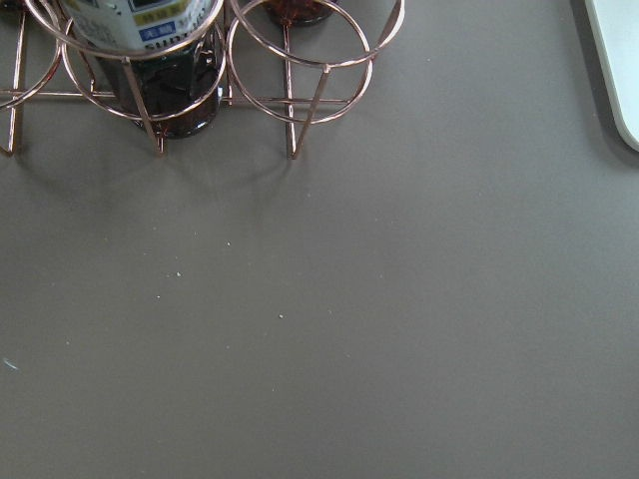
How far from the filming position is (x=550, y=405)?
0.324 m

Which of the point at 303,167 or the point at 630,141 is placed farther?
the point at 630,141

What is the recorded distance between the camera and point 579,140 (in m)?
0.374

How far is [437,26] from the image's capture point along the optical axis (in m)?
0.370

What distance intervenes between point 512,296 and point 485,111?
0.145 meters

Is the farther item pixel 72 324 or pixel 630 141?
pixel 630 141

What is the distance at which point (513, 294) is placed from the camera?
33.6cm

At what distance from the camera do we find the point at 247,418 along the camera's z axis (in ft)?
0.933

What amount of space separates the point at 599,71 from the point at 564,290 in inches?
7.71

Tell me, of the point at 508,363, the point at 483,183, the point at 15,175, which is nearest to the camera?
the point at 15,175

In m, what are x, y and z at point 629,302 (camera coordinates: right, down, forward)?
(0.237, 0.047, 0.353)

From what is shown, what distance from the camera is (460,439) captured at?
307 mm

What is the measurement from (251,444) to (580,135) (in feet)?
1.122

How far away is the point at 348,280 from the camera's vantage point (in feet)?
1.031

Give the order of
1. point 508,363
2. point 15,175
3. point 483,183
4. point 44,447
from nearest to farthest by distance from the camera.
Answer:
point 44,447, point 15,175, point 508,363, point 483,183

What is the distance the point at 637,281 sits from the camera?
358 mm

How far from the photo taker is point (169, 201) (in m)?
0.301

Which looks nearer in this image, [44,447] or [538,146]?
[44,447]

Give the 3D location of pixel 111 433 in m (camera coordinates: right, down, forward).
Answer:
(-0.121, 0.112, 0.268)

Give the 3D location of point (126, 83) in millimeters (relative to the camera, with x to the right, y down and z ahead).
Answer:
(-99, -82, 238)

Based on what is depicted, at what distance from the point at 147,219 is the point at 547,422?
30.4 centimetres

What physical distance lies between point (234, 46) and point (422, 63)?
0.473ft

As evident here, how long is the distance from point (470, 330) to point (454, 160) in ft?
0.414
